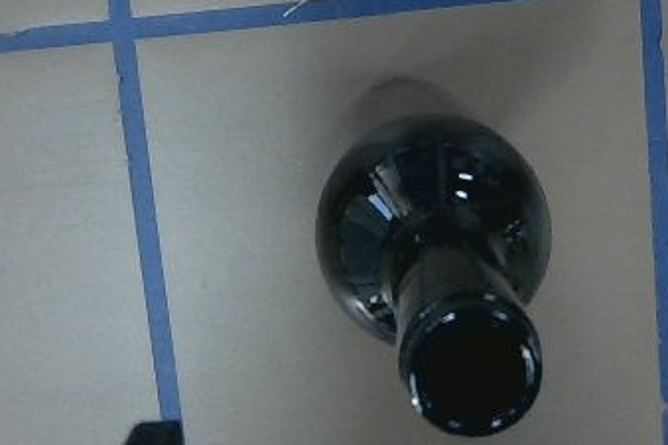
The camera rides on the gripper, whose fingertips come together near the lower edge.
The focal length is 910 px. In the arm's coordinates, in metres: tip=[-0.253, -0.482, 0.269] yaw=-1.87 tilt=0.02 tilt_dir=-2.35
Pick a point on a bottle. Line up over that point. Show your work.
Bottle: at (434, 225)
Spot straight below the gripper: (446, 389)
Gap right in the image ≈ 0.003 m
Gap up in the image ≈ 0.018 m
Image right, in the arm's axes = (cos(yaw), sin(yaw)) = (cos(-1.87), sin(-1.87)) = (-0.295, -0.956)
Image up, in the arm's axes = (-sin(yaw), cos(yaw)) = (0.956, -0.295)
Move = gap right × image right + gap up × image up = 0.003 × (-0.295, -0.956) + 0.018 × (0.956, -0.295) = (0.016, -0.008) m
Target = tip + move = (-0.253, -0.482) + (0.016, -0.008) = (-0.237, -0.490) m
Distance to move = √(0.016² + (-0.008)²) = 0.018 m
Already lined up (within 0.02 m)? 0.018 < 0.02, so yes
